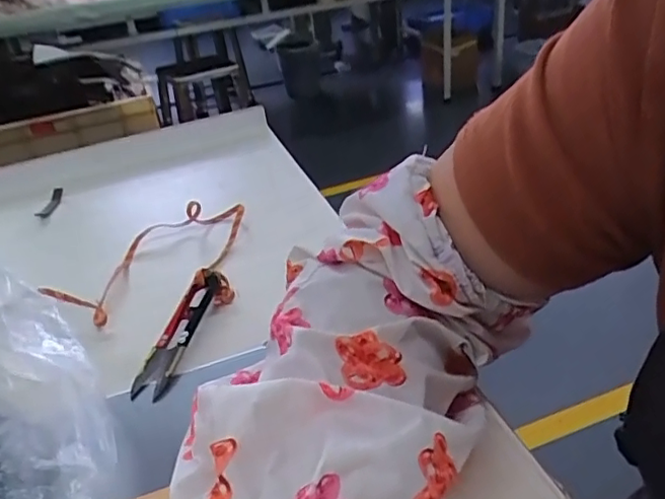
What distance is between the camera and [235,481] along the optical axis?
0.647 feet

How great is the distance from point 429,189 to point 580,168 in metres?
0.075

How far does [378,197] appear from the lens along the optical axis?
11.71 inches

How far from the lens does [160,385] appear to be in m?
0.340

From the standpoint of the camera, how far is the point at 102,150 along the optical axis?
0.600m

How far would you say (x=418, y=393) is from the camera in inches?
10.08

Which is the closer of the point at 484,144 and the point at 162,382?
the point at 484,144

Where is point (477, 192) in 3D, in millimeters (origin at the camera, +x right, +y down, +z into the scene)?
(62, -24, 257)

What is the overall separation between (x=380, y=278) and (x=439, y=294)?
3.0cm

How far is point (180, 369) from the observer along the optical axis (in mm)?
349

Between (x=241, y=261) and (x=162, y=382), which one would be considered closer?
(x=162, y=382)

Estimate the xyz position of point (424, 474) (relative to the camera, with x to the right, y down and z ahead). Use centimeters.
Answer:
(3.2, 7.9, 21.1)

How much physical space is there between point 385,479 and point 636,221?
0.445 feet

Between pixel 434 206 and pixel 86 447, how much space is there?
19.4 cm

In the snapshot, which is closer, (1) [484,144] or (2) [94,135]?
(1) [484,144]

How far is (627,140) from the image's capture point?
0.692ft

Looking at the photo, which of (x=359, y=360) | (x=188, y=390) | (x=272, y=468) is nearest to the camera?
(x=272, y=468)

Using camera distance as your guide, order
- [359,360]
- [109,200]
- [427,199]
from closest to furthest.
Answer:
[359,360]
[427,199]
[109,200]

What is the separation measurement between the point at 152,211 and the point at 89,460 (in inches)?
13.64

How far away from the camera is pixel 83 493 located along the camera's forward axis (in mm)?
262

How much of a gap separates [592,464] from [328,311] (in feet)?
1.308

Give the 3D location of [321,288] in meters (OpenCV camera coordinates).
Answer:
(-0.005, 0.018, 0.280)

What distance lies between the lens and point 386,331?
0.860ft
